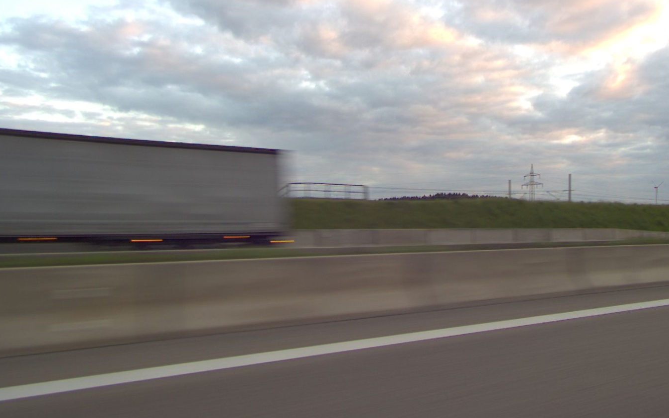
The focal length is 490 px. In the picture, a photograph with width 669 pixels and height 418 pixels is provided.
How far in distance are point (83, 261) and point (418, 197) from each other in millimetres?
32300

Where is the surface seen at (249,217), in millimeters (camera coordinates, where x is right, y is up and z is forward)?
(-3017, -298, 18108)

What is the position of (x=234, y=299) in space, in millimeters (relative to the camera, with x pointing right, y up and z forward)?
(-1196, -1059, 6127)

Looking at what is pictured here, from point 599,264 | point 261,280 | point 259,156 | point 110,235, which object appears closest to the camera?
point 261,280

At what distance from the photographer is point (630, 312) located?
663 centimetres

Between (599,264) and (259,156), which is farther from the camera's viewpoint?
(259,156)

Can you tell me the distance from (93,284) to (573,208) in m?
43.7

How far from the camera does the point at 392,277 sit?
7.03 m

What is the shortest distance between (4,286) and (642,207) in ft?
176

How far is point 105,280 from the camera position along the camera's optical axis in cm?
562

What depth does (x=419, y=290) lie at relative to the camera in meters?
7.09

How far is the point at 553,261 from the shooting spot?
8.35 m

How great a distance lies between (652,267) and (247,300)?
8.30 m

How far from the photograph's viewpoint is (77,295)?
549 centimetres

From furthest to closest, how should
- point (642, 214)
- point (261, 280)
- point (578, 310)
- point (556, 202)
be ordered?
point (642, 214) → point (556, 202) → point (578, 310) → point (261, 280)

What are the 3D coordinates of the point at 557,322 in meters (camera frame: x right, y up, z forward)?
(2.90, -1.42, 6.07)

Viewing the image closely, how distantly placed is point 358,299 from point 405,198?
29537 millimetres

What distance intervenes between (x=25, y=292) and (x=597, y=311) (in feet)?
23.3

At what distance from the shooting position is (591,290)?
834 cm

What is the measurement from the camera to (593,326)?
5.87 meters

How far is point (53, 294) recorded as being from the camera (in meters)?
5.46

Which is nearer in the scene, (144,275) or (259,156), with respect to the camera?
(144,275)

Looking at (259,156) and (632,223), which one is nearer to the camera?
(259,156)
